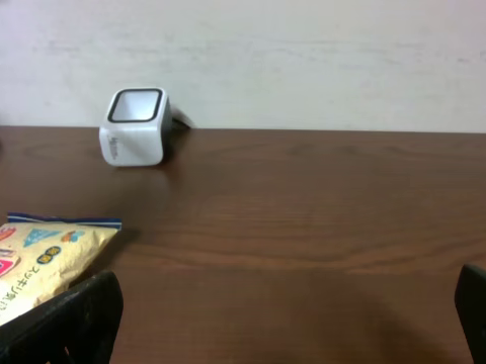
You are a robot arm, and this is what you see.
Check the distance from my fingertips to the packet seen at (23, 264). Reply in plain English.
From the fingertips, the distance to the packet seen at (23, 264) comes to 11.2 in.

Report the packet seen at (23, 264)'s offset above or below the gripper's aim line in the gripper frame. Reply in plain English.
The up/down move of the end effector in its own frame that lines it up with the packet seen at (23, 264) is 4.2 in down.

